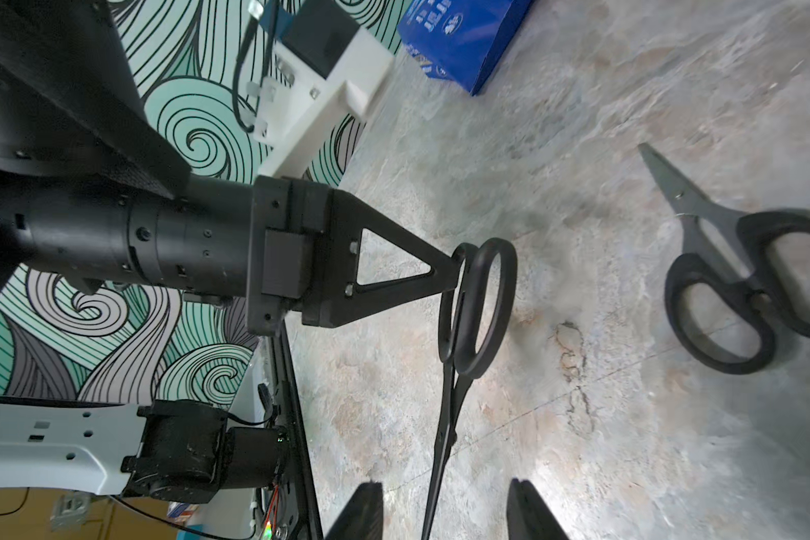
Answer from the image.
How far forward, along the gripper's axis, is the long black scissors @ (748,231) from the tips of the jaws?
2.8 inches forward.

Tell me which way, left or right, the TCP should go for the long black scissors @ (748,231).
Looks like right.

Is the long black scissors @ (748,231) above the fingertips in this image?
Yes.

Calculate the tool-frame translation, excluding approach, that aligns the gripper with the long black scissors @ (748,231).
It's 4.7 inches right and 2.0 inches up.

